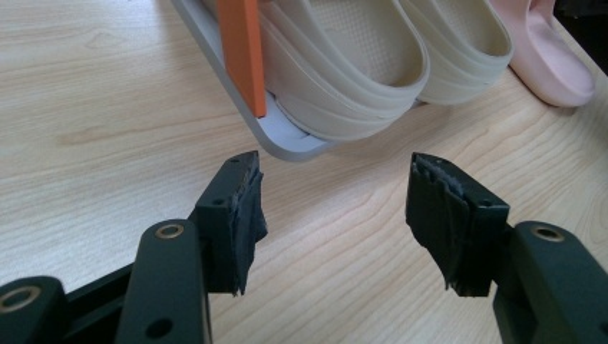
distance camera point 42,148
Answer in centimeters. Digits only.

14.4

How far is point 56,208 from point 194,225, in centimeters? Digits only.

10.5

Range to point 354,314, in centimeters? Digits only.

16.5

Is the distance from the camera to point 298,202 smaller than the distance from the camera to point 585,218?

Yes

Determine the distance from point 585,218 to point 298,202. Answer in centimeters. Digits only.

28.3

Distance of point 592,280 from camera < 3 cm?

No

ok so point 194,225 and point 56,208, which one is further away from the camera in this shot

point 56,208

